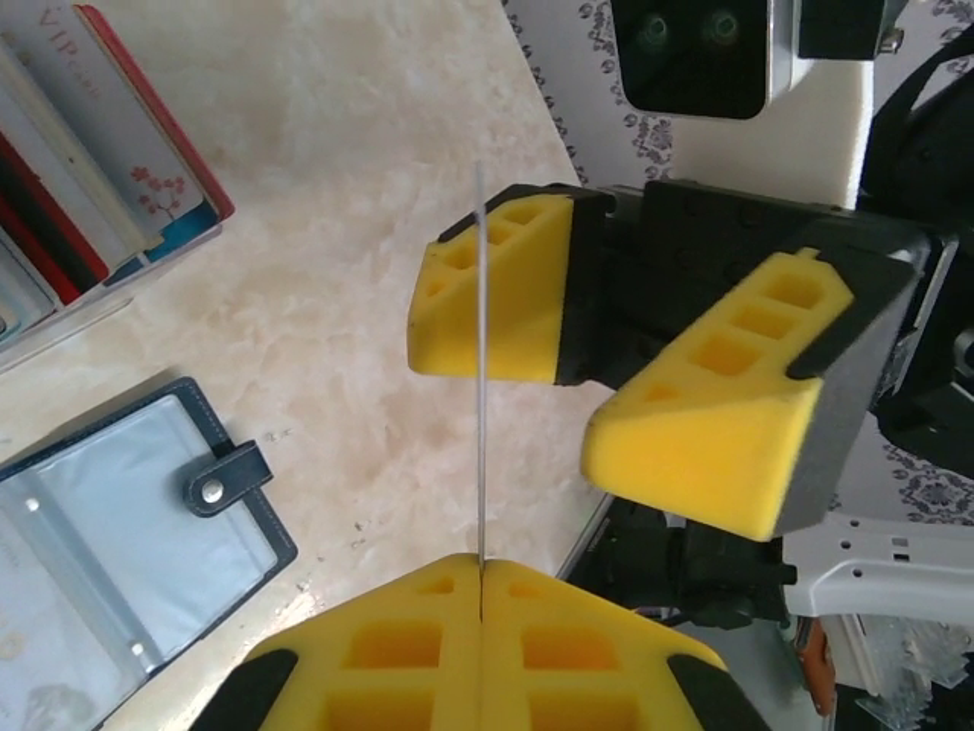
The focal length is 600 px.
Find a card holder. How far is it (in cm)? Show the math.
Pixel: (140, 529)
Endpoints: (56, 443), (167, 663)
Apparent span = √((167 - 56)² + (663 - 443)²) = 246 px
Real span ≈ 10.2 cm
Distance = focal length · real span / apparent span = 600 · 10.2 / 246 = 24.9 cm
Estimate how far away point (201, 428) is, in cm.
27.5
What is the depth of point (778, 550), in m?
0.402
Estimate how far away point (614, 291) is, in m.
0.190
